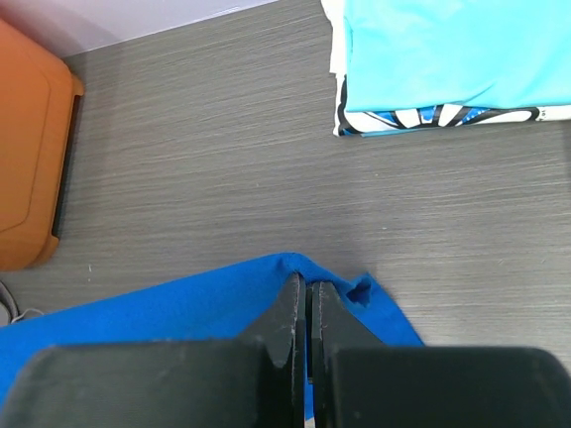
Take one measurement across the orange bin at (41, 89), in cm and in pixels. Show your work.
True size ≈ 31.9 cm
Opposite edges: (41, 48), (41, 263)
Size in the image = 263 - 48 = 215 px
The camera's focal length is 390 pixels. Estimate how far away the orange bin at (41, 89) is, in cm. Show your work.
Distance from the camera = focal length · true size / size in the image = 390 · 31.9 / 215 = 57.9 cm
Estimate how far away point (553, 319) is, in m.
0.372
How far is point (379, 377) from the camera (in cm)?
3.2
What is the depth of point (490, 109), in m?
0.385
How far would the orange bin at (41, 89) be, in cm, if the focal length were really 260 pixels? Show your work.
Distance from the camera = focal length · true size / size in the image = 260 · 31.9 / 215 = 38.6 cm
